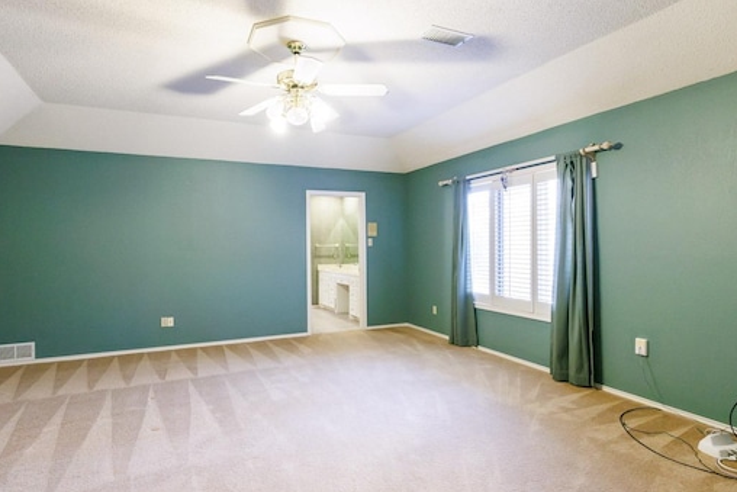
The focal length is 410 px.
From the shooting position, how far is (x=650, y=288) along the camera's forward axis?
3.41m

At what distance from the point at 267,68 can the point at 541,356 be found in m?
3.78

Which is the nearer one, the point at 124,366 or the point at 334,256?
the point at 124,366

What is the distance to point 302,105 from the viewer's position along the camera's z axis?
277cm

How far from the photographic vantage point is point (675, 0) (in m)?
2.57

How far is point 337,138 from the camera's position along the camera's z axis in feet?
17.9

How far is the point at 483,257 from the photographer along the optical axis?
505 centimetres

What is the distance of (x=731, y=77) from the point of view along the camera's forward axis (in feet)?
9.64

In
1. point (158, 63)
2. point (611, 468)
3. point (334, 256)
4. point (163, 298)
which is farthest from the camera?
point (334, 256)

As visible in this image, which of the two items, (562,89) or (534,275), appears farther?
(534,275)

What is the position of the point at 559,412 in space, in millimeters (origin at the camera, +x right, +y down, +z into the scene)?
(1458, 1286, 3255)

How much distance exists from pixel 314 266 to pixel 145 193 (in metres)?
4.22

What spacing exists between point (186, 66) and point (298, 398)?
2.90 m

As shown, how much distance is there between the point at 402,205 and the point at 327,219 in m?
2.55

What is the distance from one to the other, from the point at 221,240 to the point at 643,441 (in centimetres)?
467

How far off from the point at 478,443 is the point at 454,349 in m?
2.39

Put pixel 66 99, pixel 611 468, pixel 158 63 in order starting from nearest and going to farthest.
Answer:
pixel 611 468
pixel 158 63
pixel 66 99

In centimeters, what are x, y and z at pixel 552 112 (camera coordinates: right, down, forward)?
(170, -125, 397)

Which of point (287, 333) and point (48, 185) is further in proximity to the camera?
point (287, 333)

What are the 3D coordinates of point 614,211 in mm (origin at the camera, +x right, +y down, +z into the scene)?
(2088, -297, 3652)

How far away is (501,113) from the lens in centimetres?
427

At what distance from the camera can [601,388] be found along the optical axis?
12.3 ft

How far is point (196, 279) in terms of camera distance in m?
5.12
